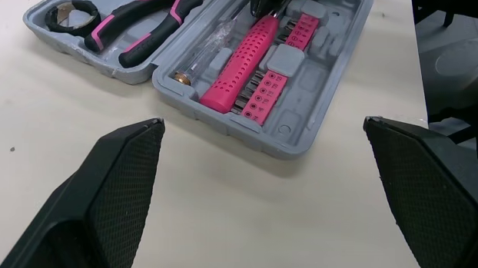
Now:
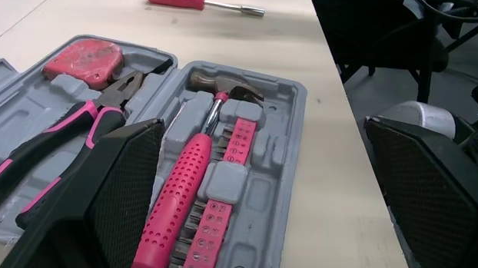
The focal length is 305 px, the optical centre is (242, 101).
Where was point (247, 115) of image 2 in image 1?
[311, 12]
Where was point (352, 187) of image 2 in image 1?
[398, 90]
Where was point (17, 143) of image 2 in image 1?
[116, 6]
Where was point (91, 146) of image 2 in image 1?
[175, 15]
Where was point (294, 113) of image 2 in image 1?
[357, 17]
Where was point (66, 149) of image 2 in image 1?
[152, 18]
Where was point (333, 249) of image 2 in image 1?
hidden
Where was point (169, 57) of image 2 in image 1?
out of view
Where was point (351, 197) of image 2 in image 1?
[395, 97]
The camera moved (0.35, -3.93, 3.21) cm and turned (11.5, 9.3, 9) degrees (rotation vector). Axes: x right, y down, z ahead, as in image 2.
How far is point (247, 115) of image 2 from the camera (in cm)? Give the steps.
Match in image 1: (311, 12)
Lens distortion: small
With the camera's turn undone = (311, 12) rotated by (-11.5, -9.3, -9) degrees = (250, 71)
Disparity in y = 71 - 115 = -44 px
Pixels from centre = 71 - 101 = -30 px
Depth = (focal length * move down - pixels from centre * move ahead) / disparity = (305 * (-3.93) - (-30) * 3.21) / (-44) = (-1198.65 - (-96.3)) / (-44) = -1102.35 / (-44) = 25.1 cm
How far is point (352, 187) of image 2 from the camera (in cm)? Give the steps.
Match in image 1: (398, 90)
Lens distortion: small
With the camera's turn undone = (398, 90) rotated by (-11.5, -9.3, -9) degrees = (342, 131)
Disparity in y = 131 - 187 = -56 px
Pixels from centre = 131 - 101 = 30 px
Depth = (focal length * move down - pixels from centre * move ahead) / disparity = (305 * (-3.93) - 30 * 3.21) / (-56) = (-1198.65 - 96.3) / (-56) = -1294.95 / (-56) = 23.1 cm
